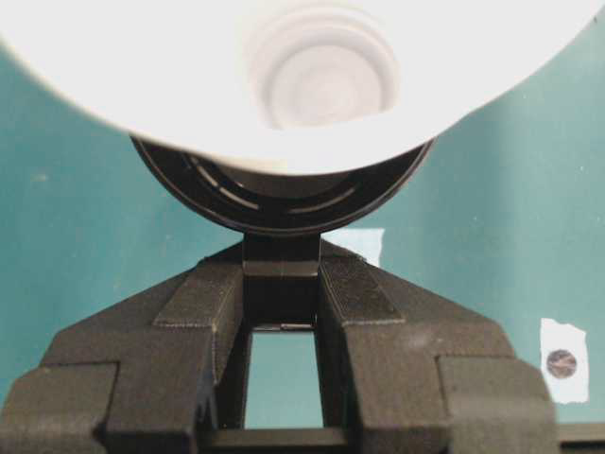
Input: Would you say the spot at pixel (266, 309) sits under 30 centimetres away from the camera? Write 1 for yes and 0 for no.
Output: 1
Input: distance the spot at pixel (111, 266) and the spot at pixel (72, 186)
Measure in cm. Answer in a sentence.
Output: The distance is about 3.7 centimetres.
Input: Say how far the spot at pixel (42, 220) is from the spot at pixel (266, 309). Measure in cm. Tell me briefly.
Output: About 15.1 centimetres, straight-line.
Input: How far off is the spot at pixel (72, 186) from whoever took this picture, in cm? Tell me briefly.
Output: Approximately 24.7 centimetres.
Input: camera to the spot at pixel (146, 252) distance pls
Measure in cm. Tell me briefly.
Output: Approximately 24.3 centimetres.
